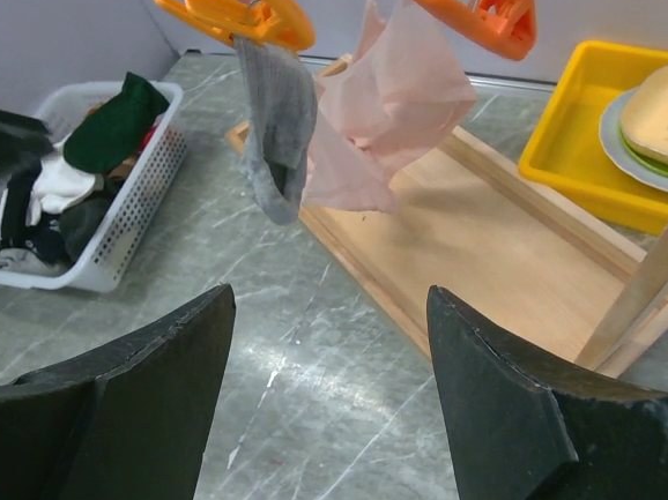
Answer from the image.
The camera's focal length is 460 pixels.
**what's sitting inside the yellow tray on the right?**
a stack of round dishes is in the yellow tray.

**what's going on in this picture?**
a gripper is over a floor with a wooden tray, a white basket of clothing and a yellow tray of dishes, while a grey sock and a pink cloth hang from orange clips.

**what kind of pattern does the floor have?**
grey marble look with pale veins

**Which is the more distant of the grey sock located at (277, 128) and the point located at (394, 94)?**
the point located at (394, 94)

